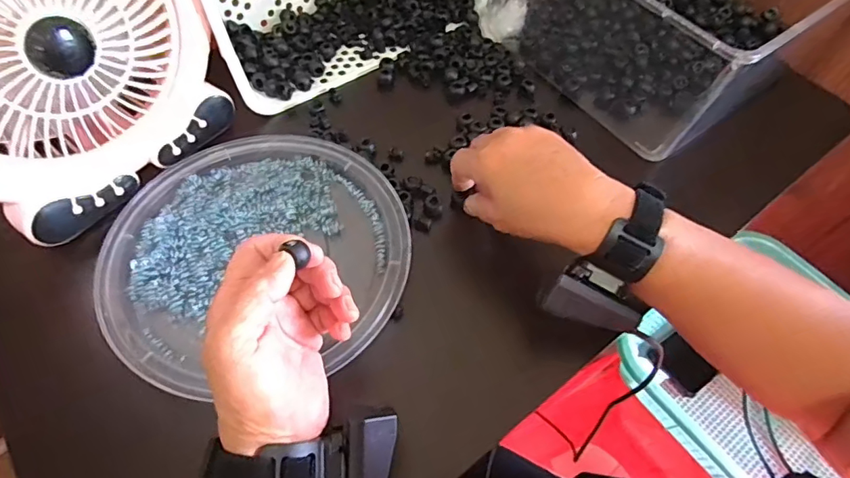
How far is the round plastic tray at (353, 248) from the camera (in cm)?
40.7
